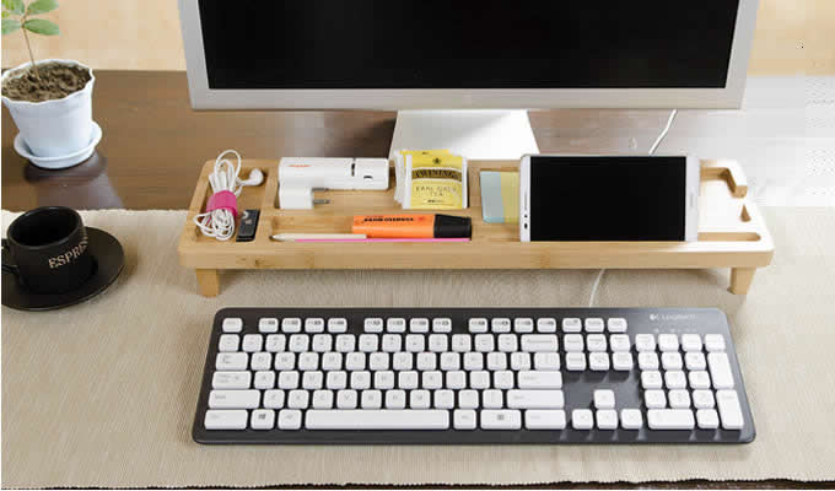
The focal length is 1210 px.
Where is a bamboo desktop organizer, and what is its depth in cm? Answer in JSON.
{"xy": [488, 243], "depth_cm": 107.7}
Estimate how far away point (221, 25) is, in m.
1.109
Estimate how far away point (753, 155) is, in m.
1.273
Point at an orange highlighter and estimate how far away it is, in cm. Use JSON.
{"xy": [413, 226], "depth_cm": 109.0}
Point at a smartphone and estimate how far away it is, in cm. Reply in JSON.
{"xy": [608, 198], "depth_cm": 107.7}
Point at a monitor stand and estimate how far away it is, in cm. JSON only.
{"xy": [466, 133], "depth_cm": 124.2}
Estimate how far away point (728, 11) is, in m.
1.097
